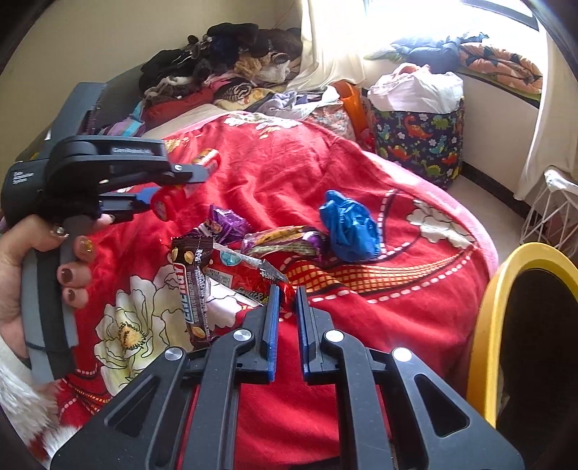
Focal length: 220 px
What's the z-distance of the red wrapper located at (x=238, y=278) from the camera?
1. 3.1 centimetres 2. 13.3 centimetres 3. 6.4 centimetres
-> 2. 13.3 centimetres
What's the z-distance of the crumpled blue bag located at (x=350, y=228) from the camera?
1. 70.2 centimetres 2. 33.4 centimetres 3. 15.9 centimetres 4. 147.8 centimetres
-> 3. 15.9 centimetres
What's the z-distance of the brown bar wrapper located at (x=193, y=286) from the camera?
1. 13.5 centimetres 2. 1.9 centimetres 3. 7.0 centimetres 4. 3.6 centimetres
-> 1. 13.5 centimetres
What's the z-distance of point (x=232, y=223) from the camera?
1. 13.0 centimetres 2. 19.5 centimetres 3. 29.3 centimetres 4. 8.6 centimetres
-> 2. 19.5 centimetres
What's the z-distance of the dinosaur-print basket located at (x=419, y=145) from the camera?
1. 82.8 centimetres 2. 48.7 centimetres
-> 1. 82.8 centimetres
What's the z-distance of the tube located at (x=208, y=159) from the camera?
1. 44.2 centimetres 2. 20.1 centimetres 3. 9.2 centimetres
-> 2. 20.1 centimetres
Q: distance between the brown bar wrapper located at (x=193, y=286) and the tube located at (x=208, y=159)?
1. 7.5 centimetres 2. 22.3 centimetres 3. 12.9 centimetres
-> 3. 12.9 centimetres
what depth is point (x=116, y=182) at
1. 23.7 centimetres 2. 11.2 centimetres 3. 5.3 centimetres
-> 2. 11.2 centimetres
